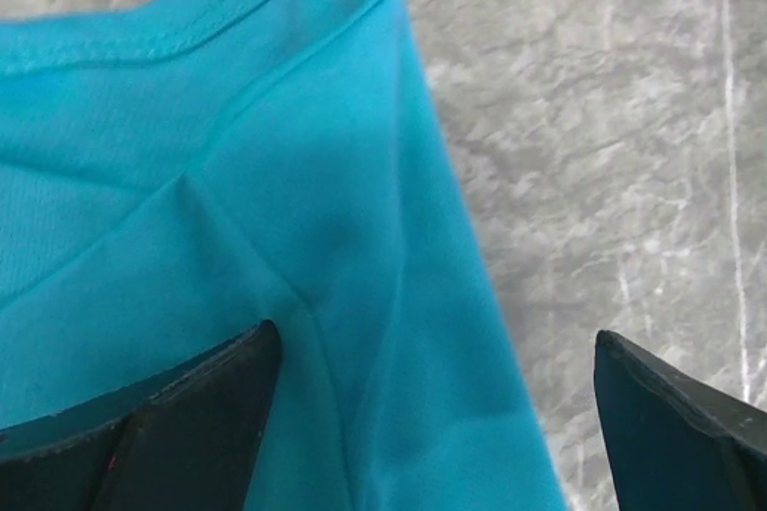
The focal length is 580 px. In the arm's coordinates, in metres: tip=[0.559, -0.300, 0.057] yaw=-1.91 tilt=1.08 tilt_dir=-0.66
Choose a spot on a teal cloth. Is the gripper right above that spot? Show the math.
Teal cloth: at (216, 160)
Where the gripper would land: (393, 339)
Error right in the image ≈ -0.052 m
Error up in the image ≈ 0.045 m
Image right, in the arm's axes = (cos(yaw), sin(yaw)) = (cos(-1.91), sin(-1.91)) = (-0.333, -0.943)
Image up, in the arm's axes = (-sin(yaw), cos(yaw)) = (0.943, -0.333)
Move = error right × image right + error up × image up = -0.052 × (-0.333, -0.943) + 0.045 × (0.943, -0.333) = (0.060, 0.034) m
Goal = tip + move = (0.559, -0.300) + (0.060, 0.034) = (0.619, -0.266) m
Distance to move = √(0.060² + 0.034²) = 0.069 m
Lined up (within 0.02 m)? 0.069 ≥ 0.02, so no
